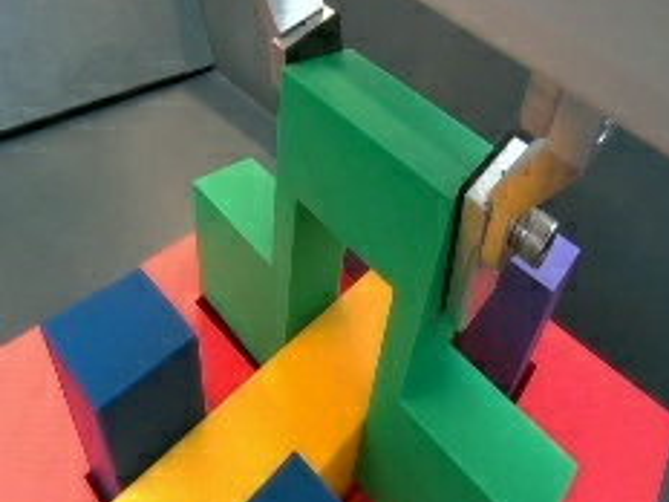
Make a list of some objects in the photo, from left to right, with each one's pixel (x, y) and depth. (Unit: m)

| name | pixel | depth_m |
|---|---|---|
| blue block | [125, 359] | 0.119 |
| purple block | [500, 341] | 0.189 |

